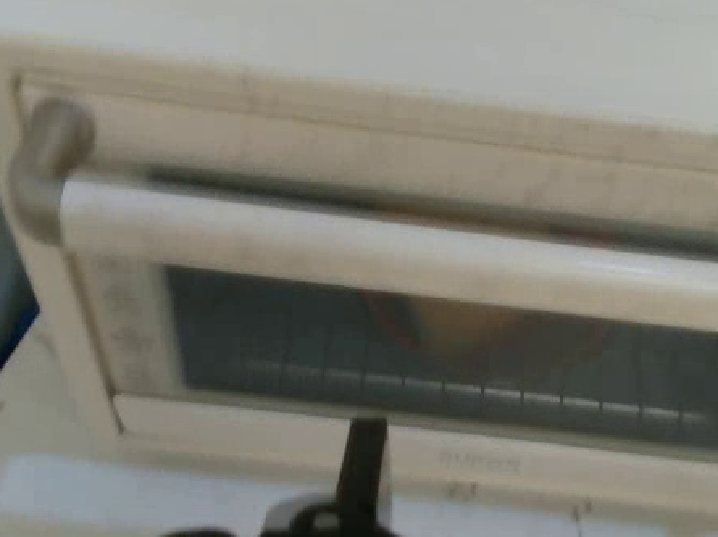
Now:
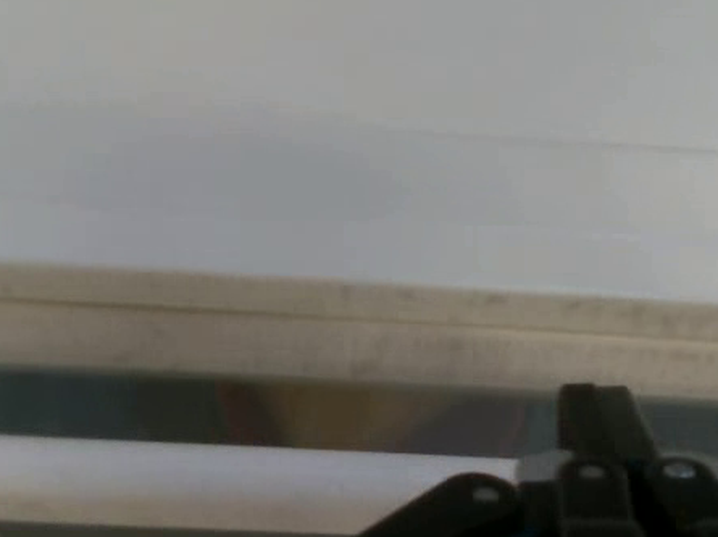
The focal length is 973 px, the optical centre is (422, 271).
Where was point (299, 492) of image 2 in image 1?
[498, 269]
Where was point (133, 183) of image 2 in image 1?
[367, 32]
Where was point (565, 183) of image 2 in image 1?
[709, 57]
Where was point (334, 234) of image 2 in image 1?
[527, 80]
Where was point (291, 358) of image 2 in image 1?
[478, 185]
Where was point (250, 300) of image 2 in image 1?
[459, 127]
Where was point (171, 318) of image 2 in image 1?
[393, 139]
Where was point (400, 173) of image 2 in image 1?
[576, 40]
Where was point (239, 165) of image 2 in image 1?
[448, 26]
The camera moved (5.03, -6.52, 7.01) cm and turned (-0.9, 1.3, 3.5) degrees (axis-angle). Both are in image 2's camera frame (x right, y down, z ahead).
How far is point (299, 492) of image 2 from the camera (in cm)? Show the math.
Match in image 1: (498, 269)
Lens distortion: small
Without the rotation = (498, 269) rotated by (0.9, -1.3, -3.5) degrees = (475, 250)
Parallax in y = 250 - 492 = -242 px
Pixels from centre = 250 - 271 = -21 px
Depth = (focal length * move down - pixels from centre * move ahead) / parallax = (973 * (-6.52) - (-21) * 7.01) / (-242) = (-6343.96 - (-147.21)) / (-242) = -6196.75 / (-242) = 25.6 cm
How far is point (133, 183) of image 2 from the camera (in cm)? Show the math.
Match in image 1: (367, 32)
Lens distortion: small
Without the rotation = (367, 32) rotated by (0.9, -1.3, -3.5) degrees = (330, 20)
Parallax in x = 330 - 133 = 197 px
Pixels from centre = 330 - 422 = -92 px
Depth = (focal length * move right - pixels from centre * move ahead) / parallax = (973 * 5.03 - (-92) * 7.01) / 197 = (4894.19 - (-644.92)) / 197 = 5539.11 / 197 = 28.1 cm
